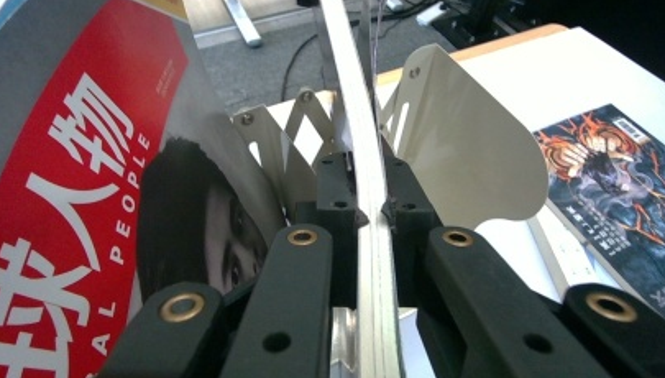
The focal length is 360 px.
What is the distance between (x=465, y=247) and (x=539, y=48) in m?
0.62

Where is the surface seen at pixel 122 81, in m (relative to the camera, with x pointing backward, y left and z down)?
(-0.132, 0.078, -0.040)

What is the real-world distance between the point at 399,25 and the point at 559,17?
0.69 meters

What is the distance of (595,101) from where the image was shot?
1.599 ft

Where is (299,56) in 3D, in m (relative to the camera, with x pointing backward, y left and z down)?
(-1.584, 0.146, -0.589)

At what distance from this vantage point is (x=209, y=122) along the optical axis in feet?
0.65

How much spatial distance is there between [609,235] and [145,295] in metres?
0.40

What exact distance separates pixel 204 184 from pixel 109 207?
69 mm

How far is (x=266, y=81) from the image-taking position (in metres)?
1.48

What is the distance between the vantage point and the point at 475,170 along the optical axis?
270mm

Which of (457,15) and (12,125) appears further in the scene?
(457,15)

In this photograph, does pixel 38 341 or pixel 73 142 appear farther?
pixel 73 142

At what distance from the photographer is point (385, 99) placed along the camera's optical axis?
479 mm

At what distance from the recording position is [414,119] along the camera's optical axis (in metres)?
0.33

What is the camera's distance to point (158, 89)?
154mm

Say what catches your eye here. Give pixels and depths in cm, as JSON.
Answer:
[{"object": "red-covered magazine", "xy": [79, 198], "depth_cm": 10.5}]

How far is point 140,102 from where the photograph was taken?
14.2 centimetres

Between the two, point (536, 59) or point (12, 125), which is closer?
point (12, 125)
